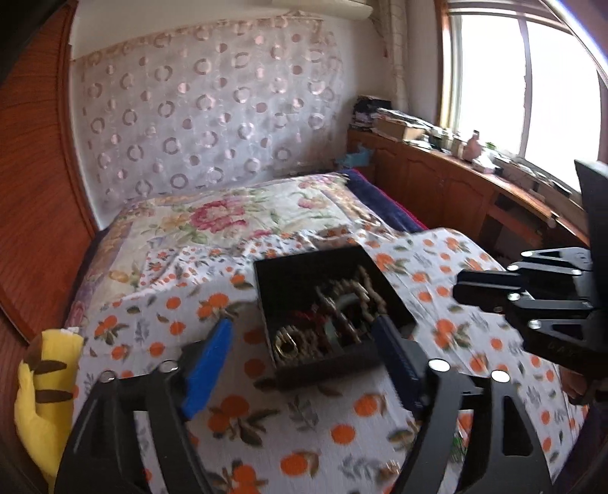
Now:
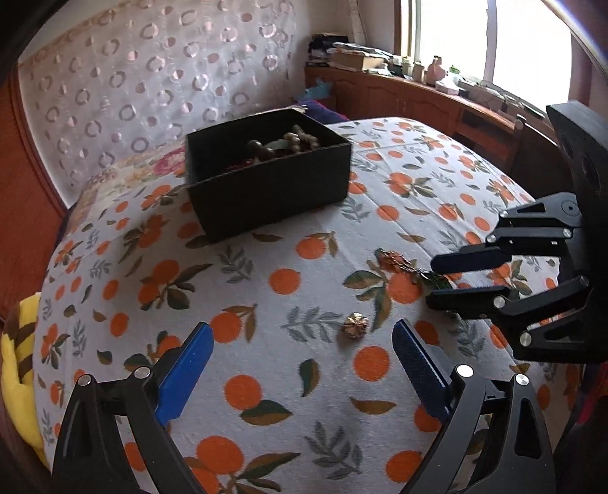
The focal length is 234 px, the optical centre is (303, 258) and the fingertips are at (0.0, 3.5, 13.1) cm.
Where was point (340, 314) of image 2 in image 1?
[380, 461]
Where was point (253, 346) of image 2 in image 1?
[315, 481]
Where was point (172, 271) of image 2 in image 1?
[242, 408]
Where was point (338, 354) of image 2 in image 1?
[375, 487]
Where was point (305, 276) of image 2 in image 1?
[359, 431]
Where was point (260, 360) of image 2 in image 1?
[320, 490]
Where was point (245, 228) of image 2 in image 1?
[311, 382]
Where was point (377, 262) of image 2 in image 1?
[413, 420]
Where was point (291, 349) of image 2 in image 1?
[343, 484]
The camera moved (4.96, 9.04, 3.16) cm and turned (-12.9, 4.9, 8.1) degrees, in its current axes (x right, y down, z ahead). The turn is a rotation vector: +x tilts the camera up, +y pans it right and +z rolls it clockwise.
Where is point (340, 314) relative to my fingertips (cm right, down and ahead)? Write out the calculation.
In image 1: (380, 461)
Lens distortion: too large to triangulate
Depth by eye ≈ 13.9 cm
Right of the camera = (x − centre x) × depth / focal length = (340 − 303) × 13.9 / 234 = 2.2 cm
Down from the camera = (y − centre y) × depth / focal length = (314 − 258) × 13.9 / 234 = 3.3 cm
From the fingertips = (right, down, depth) − fingertips = (2.2, 3.3, 13.9) − (0.0, 3.5, 13.1) = (2.2, -0.2, 0.8) cm
Is that point where the fingertips would close? maybe
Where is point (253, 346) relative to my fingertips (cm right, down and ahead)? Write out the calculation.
In image 1: (315, 481)
Lens distortion: too large to triangulate
Depth by eye ≈ 12.7 cm
Right of the camera ≈ -2.9 cm
Down from the camera ≈ 5.1 cm
From the fingertips = (right, down, depth) − fingertips = (-2.9, 5.1, 12.7) − (0.0, 3.5, 13.1) = (-2.9, 1.6, -0.4) cm
Is that point where the fingertips would close? maybe
